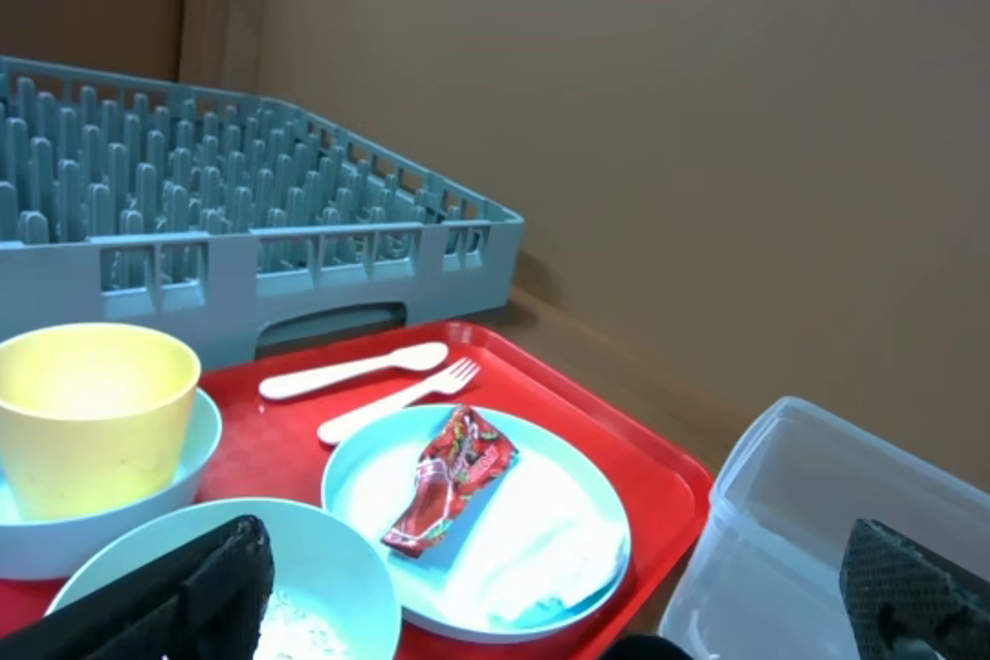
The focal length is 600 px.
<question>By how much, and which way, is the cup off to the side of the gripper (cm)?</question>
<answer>left: 22 centimeters</answer>
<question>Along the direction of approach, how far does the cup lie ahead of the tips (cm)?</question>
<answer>16 centimeters</answer>
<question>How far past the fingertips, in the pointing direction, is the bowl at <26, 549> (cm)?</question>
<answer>10 centimeters</answer>
